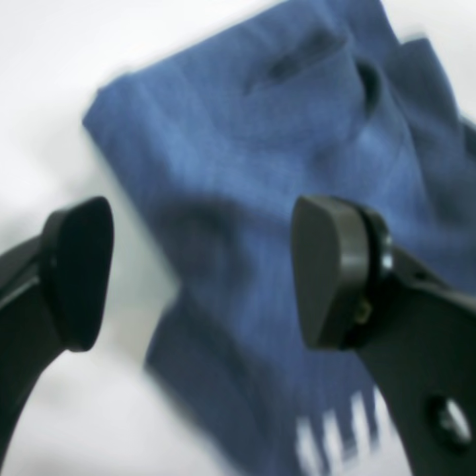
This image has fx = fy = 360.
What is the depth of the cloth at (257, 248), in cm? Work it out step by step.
True size ~ 22.9 cm
Opposite edges: (153, 337), (449, 86)
Size in the image = sqrt((449 - 153)**2 + (337 - 86)**2) = 388 px
Distance = focal length * true size / size in the image = 360 * 22.9 / 388 = 21.2 cm
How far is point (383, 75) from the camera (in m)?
0.22
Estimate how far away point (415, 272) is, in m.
0.08
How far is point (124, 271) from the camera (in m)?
0.21
